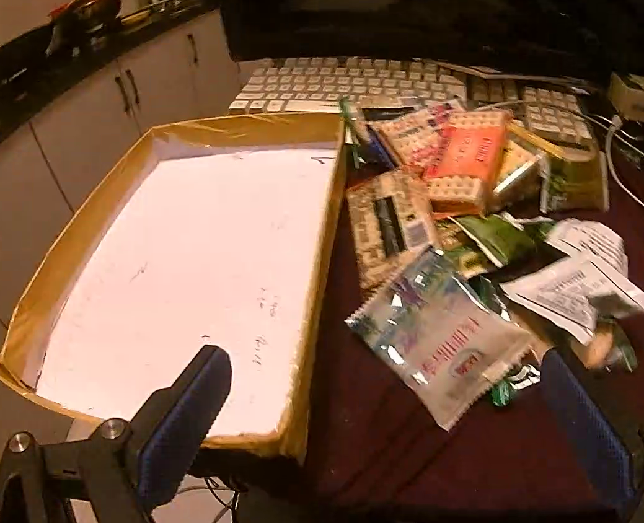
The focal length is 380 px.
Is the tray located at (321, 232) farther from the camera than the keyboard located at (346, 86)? no
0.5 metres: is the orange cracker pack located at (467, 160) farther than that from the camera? no
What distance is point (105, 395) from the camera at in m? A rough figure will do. 0.21
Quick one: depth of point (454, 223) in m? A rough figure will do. 0.26
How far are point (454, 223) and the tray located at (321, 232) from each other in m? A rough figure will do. 0.10
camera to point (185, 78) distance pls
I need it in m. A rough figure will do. 1.27
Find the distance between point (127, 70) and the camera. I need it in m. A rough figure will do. 0.99
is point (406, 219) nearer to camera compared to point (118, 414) no
